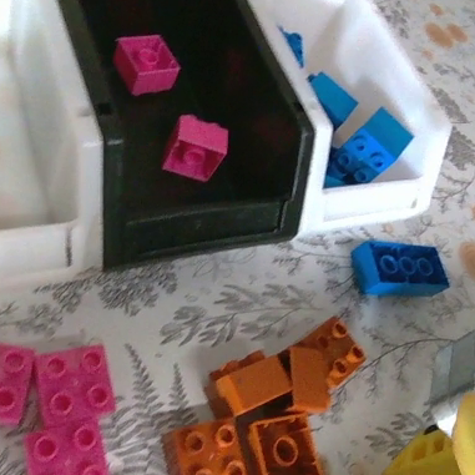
Should a person facing the camera turn left to look at the lone blue brick at (400, 268)? Answer in JSON. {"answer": "yes"}
Holding the lone blue brick at (400, 268) still, which way must the gripper be shifted, left or right as the camera sees it, to end up at the lone blue brick at (400, 268)? Answer in JSON. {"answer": "right"}
